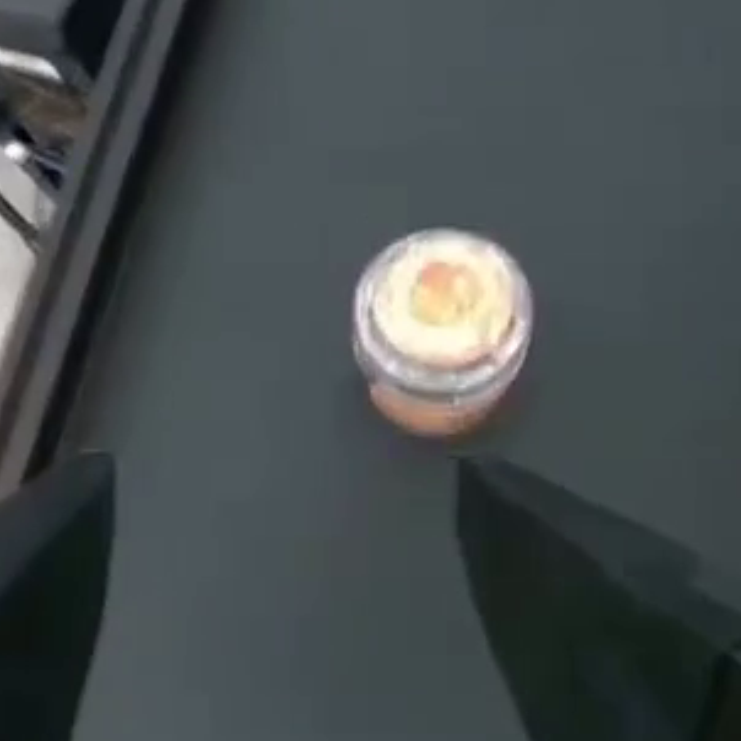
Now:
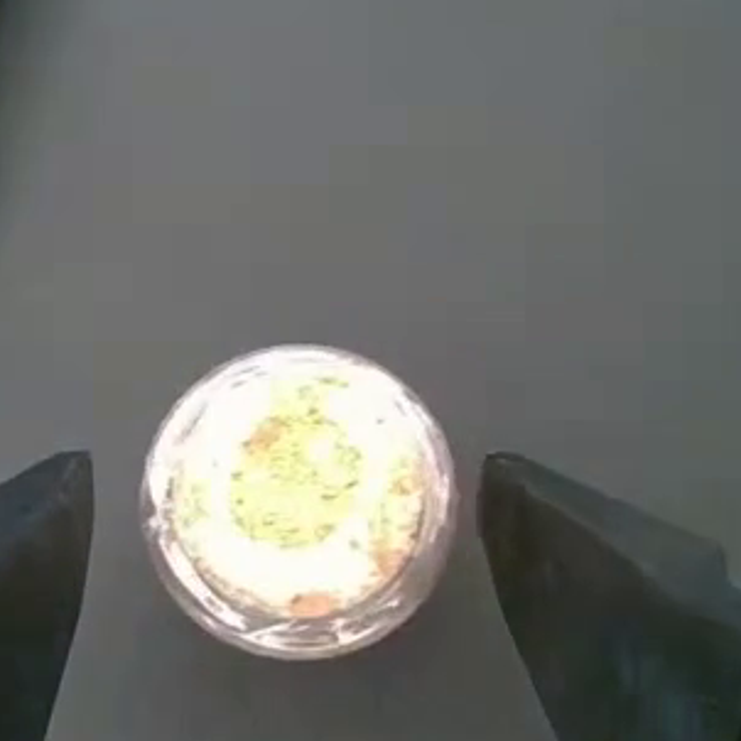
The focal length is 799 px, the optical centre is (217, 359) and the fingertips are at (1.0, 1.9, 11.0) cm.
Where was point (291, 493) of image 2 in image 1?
[440, 302]
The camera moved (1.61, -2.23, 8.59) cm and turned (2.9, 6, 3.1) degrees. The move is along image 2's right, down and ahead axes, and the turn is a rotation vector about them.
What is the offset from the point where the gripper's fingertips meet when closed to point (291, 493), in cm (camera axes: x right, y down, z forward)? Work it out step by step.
Same point in image 1: (440, 302)
Lens distortion: small
Without the rotation = (440, 302) rotated by (-2.9, -6, -3.1) degrees = (349, 334)
Shift in y = 334 − 493 = -159 px
Pixels from centre = 334 − 359 = -25 px
Depth = (focal length × move down − pixels from centre × move ahead) ÷ shift = (799 × (-2.23) − (-25) × 8.59) ÷ (-159) = (-1781.77 − (-214.75)) ÷ (-159) = -1567.02 ÷ (-159) = 9.9 cm
Right of the camera = (x − centre x) × depth ÷ focal length = (291 − 217) × 9.9 ÷ 799 = 0.9 cm
Down from the camera = (y − centre y) × depth ÷ focal length = (493 − 359) × 9.9 ÷ 799 = 1.7 cm
Offset = (right, down, depth) − fingertips = (0.9, 1.7, 9.9) − (1.0, 1.9, 11.0) = (-0.1, -0.2, -1.1) cm
Between the fingers? yes
